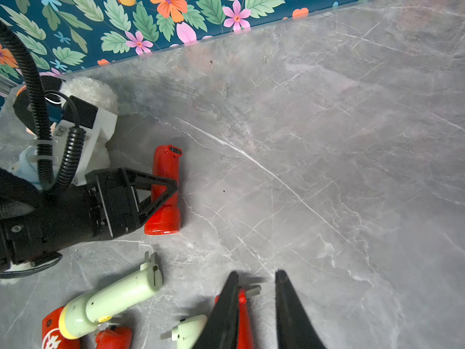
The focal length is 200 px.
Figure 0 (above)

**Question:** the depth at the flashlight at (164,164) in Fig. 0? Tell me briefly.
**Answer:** 302 mm, roughly.

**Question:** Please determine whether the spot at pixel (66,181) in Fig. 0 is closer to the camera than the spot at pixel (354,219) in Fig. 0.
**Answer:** yes

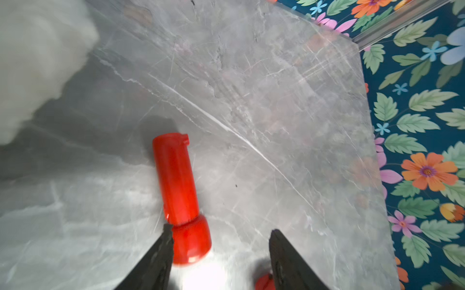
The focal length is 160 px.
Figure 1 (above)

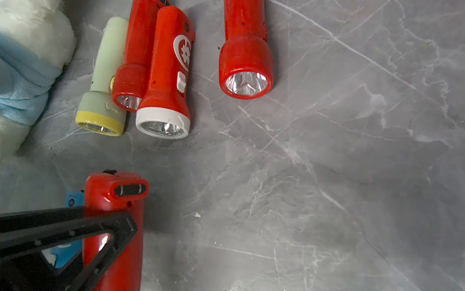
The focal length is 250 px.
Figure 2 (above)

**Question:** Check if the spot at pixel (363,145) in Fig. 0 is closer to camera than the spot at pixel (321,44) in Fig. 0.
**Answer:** yes

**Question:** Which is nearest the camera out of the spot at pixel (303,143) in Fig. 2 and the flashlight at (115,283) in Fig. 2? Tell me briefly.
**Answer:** the flashlight at (115,283) in Fig. 2

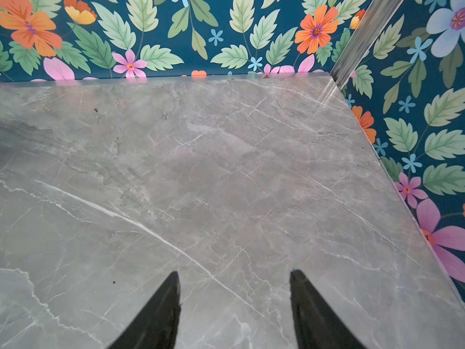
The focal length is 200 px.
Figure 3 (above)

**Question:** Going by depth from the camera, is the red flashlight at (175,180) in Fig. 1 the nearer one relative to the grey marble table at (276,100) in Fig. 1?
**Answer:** yes

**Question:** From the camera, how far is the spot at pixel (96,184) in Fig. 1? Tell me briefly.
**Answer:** It's about 160 mm away.

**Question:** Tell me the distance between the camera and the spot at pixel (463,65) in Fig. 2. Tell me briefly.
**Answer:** It's about 171 mm away.

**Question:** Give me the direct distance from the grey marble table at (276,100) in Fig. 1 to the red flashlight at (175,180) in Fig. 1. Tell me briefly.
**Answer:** About 218 mm, straight-line.

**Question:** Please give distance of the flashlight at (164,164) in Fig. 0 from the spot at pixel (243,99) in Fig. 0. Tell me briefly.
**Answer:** About 169 mm apart.

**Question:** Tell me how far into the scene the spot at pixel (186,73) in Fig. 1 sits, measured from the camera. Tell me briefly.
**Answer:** Its depth is about 217 mm.

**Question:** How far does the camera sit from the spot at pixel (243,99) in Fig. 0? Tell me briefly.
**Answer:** 344 mm or so.

